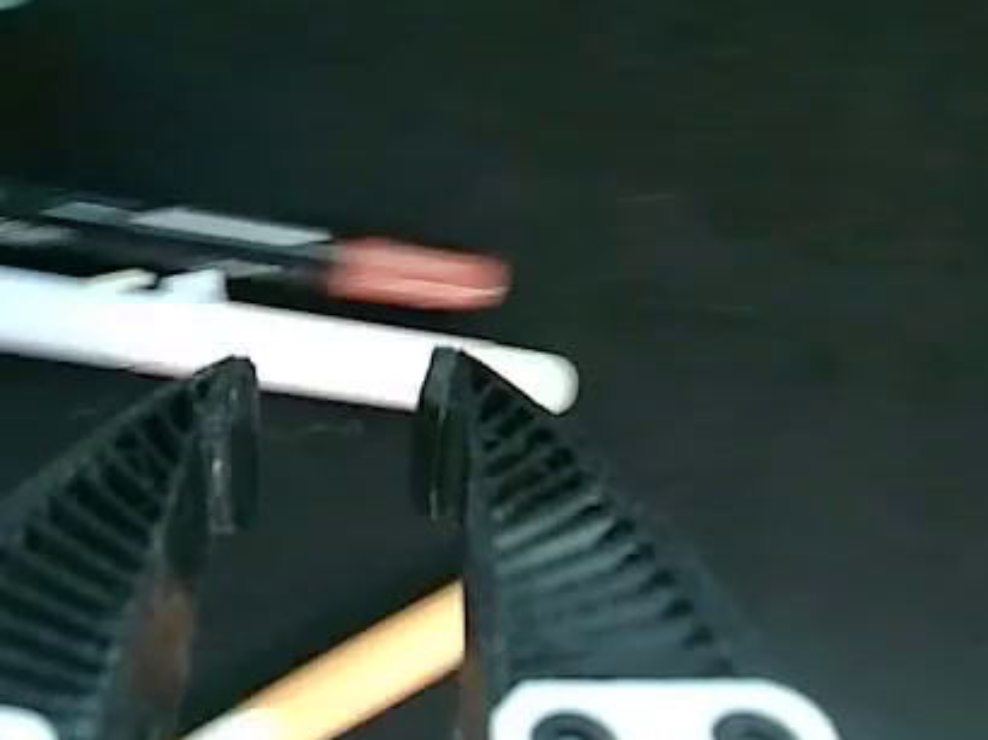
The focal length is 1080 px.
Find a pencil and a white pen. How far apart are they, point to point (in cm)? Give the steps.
Pencil: pixel (309, 709), depth ~ 18.7 cm
White pen: pixel (143, 331), depth ~ 19.2 cm
Difference across the image ~ 7.1 cm
Depth difference = 19.2 - 18.7 = 0.5 cm
Total distance = sqrt(difference across the image**2 + depth difference**2) = sqrt(7.1**2 + 0.5**2) = 7.1 cm
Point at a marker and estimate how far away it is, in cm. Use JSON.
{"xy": [71, 225], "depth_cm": 19.5}
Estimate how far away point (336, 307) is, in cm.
20.2
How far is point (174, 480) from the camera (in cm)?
11.1
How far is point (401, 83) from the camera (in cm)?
21.0
